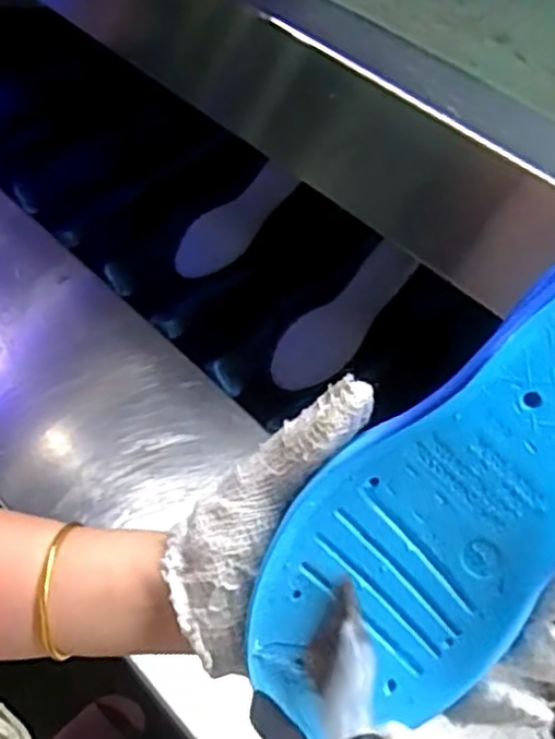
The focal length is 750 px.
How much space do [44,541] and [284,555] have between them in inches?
4.54

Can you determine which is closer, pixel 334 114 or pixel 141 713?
pixel 334 114

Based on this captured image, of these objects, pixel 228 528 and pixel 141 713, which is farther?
pixel 141 713

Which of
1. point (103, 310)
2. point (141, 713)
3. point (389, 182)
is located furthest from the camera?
point (141, 713)

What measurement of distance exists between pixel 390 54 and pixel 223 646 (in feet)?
1.02

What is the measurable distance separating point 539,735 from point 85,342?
1.798ft

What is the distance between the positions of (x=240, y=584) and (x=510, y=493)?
0.369ft

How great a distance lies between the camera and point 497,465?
28.3 cm

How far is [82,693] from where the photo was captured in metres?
1.25

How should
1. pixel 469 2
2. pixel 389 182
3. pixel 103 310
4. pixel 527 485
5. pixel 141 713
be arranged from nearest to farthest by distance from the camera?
pixel 527 485 → pixel 469 2 → pixel 103 310 → pixel 389 182 → pixel 141 713

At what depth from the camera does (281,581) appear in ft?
1.02

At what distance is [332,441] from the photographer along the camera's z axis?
296 mm

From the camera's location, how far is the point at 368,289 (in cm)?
84.6

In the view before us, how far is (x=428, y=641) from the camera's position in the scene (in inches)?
11.88

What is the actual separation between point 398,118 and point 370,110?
0.110 feet

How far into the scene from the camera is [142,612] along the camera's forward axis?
1.100 ft

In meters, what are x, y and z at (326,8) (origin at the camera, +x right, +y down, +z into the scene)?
(0.027, -0.209, 0.432)

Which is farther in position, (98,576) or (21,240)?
(21,240)

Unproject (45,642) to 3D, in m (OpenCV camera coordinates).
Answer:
(-0.109, 0.127, 0.347)

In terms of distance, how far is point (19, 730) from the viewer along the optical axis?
353mm

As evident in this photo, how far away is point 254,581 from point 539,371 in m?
0.14

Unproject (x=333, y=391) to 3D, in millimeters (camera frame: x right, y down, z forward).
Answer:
(21, 8, 295)

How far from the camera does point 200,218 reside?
943 mm
